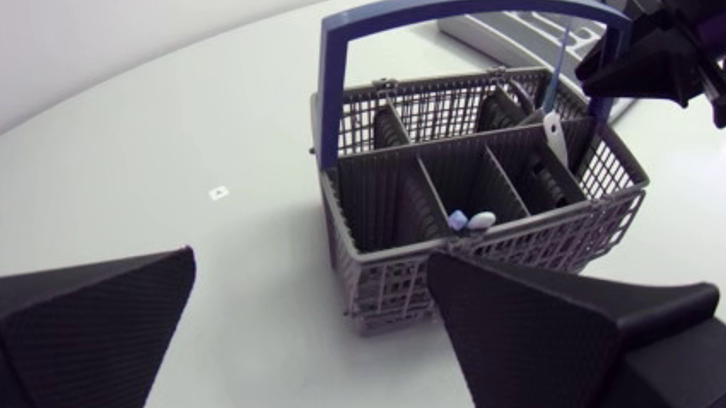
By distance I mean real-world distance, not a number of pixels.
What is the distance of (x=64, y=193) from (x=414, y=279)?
0.409 m

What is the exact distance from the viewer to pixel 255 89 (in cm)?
49.2

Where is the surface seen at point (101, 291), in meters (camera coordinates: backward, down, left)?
(-0.058, 0.017, 0.047)

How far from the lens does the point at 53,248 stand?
0.312 m

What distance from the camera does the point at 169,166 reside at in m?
0.395

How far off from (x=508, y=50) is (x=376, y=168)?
1.229 feet

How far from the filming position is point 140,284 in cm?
7.2

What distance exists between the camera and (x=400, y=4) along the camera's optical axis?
17.6cm

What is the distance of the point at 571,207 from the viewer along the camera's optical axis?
219 millimetres

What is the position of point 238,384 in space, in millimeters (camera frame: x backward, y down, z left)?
(-252, 135, 86)

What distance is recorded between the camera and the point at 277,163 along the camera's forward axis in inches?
15.75

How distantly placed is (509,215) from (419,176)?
0.071m

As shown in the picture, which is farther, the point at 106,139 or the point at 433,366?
the point at 106,139

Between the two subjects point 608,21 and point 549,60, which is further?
point 549,60

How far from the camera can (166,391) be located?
0.789ft

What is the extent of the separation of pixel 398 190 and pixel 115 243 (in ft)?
0.907

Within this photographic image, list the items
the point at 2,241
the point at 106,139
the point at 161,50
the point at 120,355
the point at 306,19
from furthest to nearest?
the point at 306,19 → the point at 161,50 → the point at 106,139 → the point at 2,241 → the point at 120,355

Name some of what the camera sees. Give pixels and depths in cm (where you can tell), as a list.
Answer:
- silver utensil (554, 142): 27.2 cm
- grey mesh cutlery basket (482, 219)
